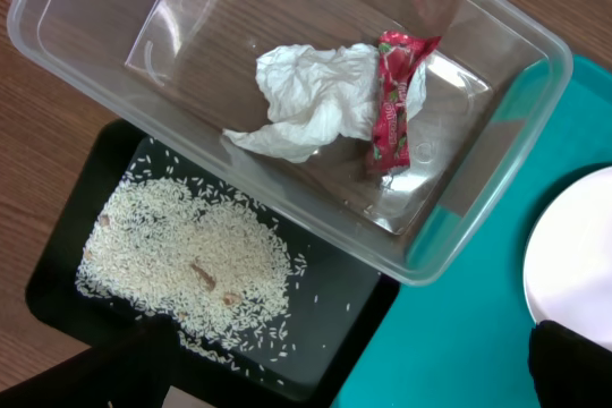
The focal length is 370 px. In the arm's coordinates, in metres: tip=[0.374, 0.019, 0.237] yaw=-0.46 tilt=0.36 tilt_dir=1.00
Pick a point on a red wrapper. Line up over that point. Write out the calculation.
Red wrapper: at (404, 49)
Going straight down, the gripper lands at: (346, 232)
Offset right in the picture ≈ 0.048 m
Offset up in the picture ≈ 0.140 m
Picture right, in the arm's axes = (cos(yaw), sin(yaw)) = (cos(-0.46), sin(-0.46)) = (0.896, -0.444)
Picture up, in the arm's axes = (-sin(yaw), cos(yaw)) = (0.444, 0.896)
Move = offset right × picture right + offset up × picture up = 0.048 × (0.896, -0.444) + 0.140 × (0.444, 0.896) = (0.105, 0.104) m
New position = tip + move = (0.374, 0.019) + (0.105, 0.104) = (0.479, 0.123) m
Distance to move = √(0.105² + 0.104²) = 0.148 m
Lined up before moving (within 0.02 m)? 0.148 ≥ 0.02, so no
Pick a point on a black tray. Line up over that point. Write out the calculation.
Black tray: at (340, 279)
Going straight down, the gripper lands at: (346, 232)
Offset right in the picture ≈ -0.004 m
Offset up in the picture ≈ -0.060 m
Picture right, in the arm's axes = (cos(yaw), sin(yaw)) = (cos(-0.46), sin(-0.46)) = (0.896, -0.444)
Picture up, in the arm's axes = (-sin(yaw), cos(yaw)) = (0.444, 0.896)
Move = offset right × picture right + offset up × picture up = -0.004 × (0.896, -0.444) + (-0.060) × (0.444, 0.896) = (-0.030, -0.052) m
New position = tip + move = (0.374, 0.019) + (-0.030, -0.052) = (0.344, -0.033) m
Distance to move = √((-0.030)² + (-0.052)²) = 0.060 m
Lined up before moving (within 0.02 m)? 0.060 ≥ 0.02, so no
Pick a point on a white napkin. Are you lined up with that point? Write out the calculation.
White napkin: at (317, 84)
Going straight down, the gripper lands at: (346, 232)
Offset right in the picture ≈ -0.022 m
Offset up in the picture ≈ 0.107 m
Picture right, in the arm's axes = (cos(yaw), sin(yaw)) = (cos(-0.46), sin(-0.46)) = (0.896, -0.444)
Picture up, in the arm's axes = (-sin(yaw), cos(yaw)) = (0.444, 0.896)
Move = offset right × picture right + offset up × picture up = -0.022 × (0.896, -0.444) + 0.107 × (0.444, 0.896) = (0.028, 0.106) m
New position = tip + move = (0.374, 0.019) + (0.028, 0.106) = (0.402, 0.125) m
Distance to move = √(0.028² + 0.106²) = 0.110 m
Lined up (within 0.02 m)? 0.110 ≥ 0.02, so no
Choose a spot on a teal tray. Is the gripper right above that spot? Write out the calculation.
Teal tray: at (443, 357)
Going straight down, the gripper lands at: (346, 232)
Offset right in the picture ≈ 0.096 m
Offset up in the picture ≈ -0.138 m
Picture right, in the arm's axes = (cos(yaw), sin(yaw)) = (cos(-0.46), sin(-0.46)) = (0.896, -0.444)
Picture up, in the arm's axes = (-sin(yaw), cos(yaw)) = (0.444, 0.896)
Move = offset right × picture right + offset up × picture up = 0.096 × (0.896, -0.444) + (-0.138) × (0.444, 0.896) = (0.025, -0.166) m
New position = tip + move = (0.374, 0.019) + (0.025, -0.166) = (0.399, -0.147) m
Distance to move = √(0.025² + (-0.166)²) = 0.168 m
Lined up (within 0.02 m)? 0.168 ≥ 0.02, so no
